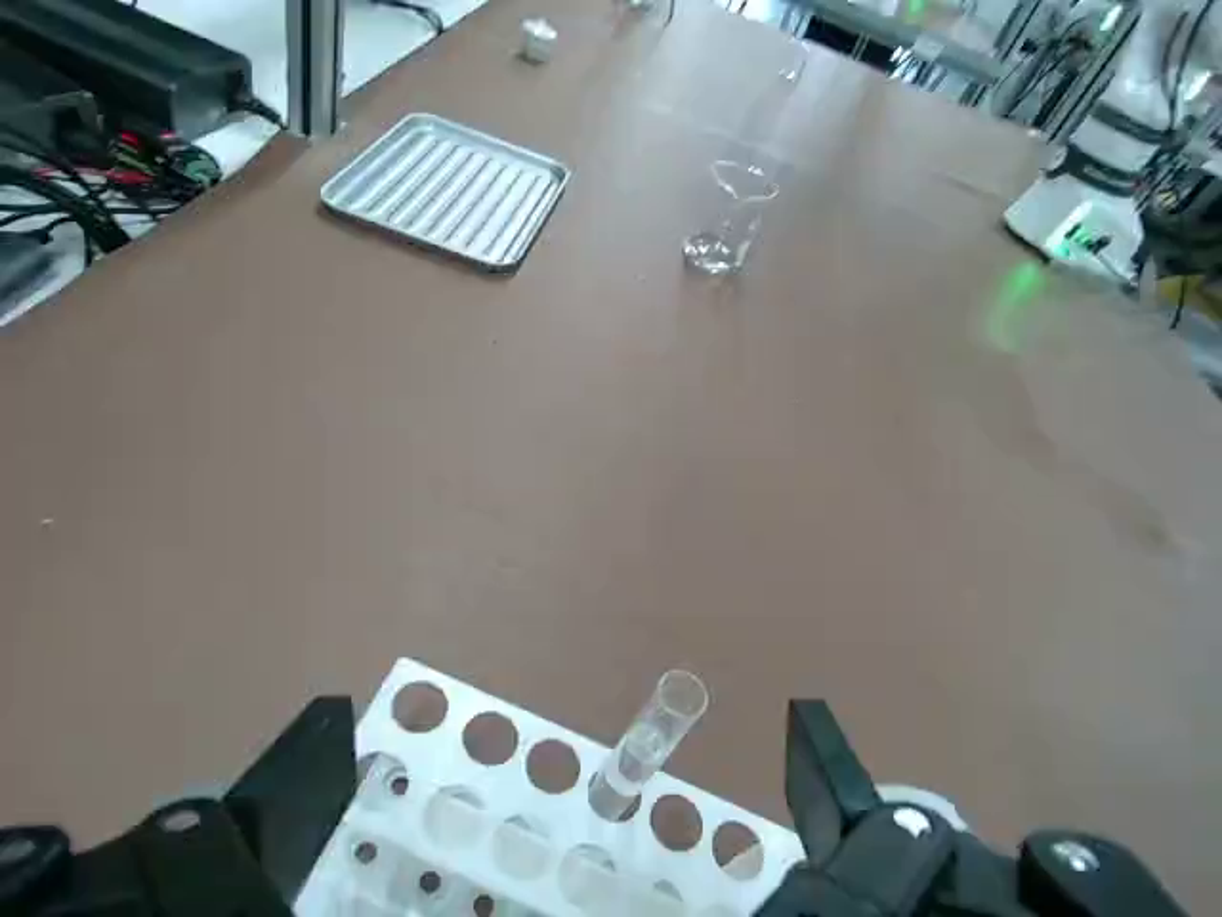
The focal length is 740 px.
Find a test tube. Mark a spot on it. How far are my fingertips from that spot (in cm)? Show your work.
Where the fingertips would meet: at (575, 709), depth ≈ 15.6 cm
Test tube: at (676, 705), depth ≈ 25.6 cm
Ahead = object depth − fingertip depth = 25.6 − 15.6 = 10.0 cm
Right of the fingertips ≈ 3.0 cm
Down from the fingertips ≈ 3.1 cm
Distance = √(ahead² + right² + down²) = √(10.0² + 3.0² + 3.1²) = 10.9 cm
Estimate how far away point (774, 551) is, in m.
0.562
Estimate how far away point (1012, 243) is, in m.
1.160
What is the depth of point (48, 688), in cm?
35.9
